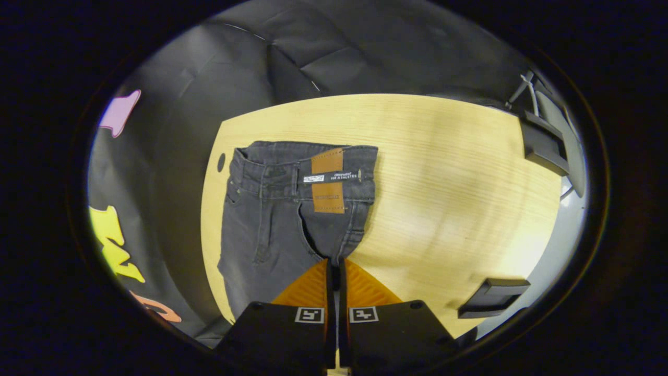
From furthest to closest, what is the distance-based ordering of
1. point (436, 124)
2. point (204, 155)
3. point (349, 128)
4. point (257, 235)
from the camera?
point (204, 155) → point (257, 235) → point (349, 128) → point (436, 124)

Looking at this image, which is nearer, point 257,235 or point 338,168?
point 338,168

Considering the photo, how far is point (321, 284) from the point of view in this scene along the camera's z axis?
3.81 inches

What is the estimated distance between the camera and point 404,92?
25.23 inches

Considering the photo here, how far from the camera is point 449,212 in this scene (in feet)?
0.39

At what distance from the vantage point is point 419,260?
0.13 m

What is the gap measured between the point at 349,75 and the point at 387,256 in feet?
2.59

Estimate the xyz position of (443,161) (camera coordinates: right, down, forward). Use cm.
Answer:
(9.5, -3.1, 12.3)

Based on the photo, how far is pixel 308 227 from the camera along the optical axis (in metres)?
0.18

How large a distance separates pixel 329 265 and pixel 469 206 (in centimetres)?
13.4

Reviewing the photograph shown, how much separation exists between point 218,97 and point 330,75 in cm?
48.2

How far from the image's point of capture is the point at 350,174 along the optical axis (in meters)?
0.16

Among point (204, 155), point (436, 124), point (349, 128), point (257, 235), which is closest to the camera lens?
point (436, 124)

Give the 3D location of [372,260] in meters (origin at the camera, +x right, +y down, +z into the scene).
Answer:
(0.037, 0.077, 0.150)

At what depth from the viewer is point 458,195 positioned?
0.12m

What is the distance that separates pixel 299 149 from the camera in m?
0.20

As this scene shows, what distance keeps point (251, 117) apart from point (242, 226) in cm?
26.1

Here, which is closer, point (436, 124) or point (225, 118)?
point (436, 124)

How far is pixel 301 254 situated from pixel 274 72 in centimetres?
69.4

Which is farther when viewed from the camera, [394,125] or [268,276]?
[268,276]

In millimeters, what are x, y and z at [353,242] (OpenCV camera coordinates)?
(18, 55, 156)

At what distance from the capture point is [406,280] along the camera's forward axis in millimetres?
131

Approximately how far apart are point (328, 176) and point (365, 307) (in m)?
0.14
